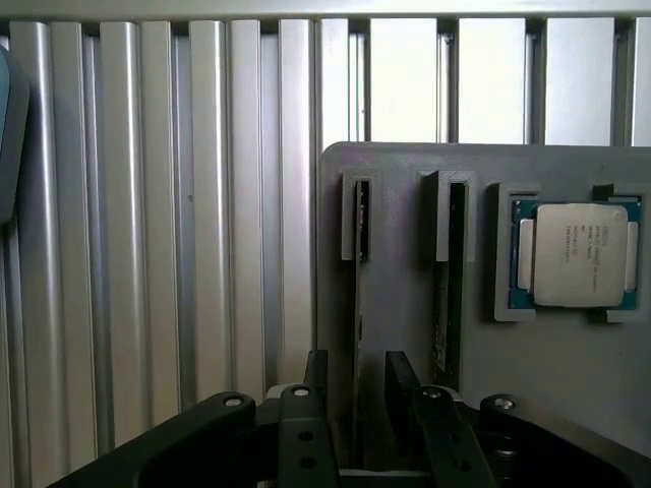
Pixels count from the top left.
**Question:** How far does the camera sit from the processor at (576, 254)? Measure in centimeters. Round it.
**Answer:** 16cm

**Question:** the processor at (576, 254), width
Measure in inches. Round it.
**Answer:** 2in

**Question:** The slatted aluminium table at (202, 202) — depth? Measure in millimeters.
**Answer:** 184mm

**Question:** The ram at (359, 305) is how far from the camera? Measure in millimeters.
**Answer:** 165mm

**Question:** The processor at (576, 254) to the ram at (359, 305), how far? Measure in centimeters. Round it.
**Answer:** 9cm

